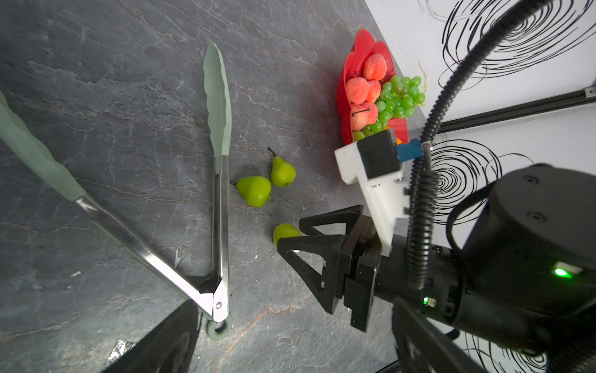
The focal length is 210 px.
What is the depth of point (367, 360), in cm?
39.4
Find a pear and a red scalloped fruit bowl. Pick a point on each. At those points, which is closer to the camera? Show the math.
Pear: at (253, 187), depth ≈ 20.7 cm
Red scalloped fruit bowl: at (367, 47), depth ≈ 36.6 cm
Depths: 20.7 < 36.6
Closer: pear
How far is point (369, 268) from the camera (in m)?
0.151
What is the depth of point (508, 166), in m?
0.681
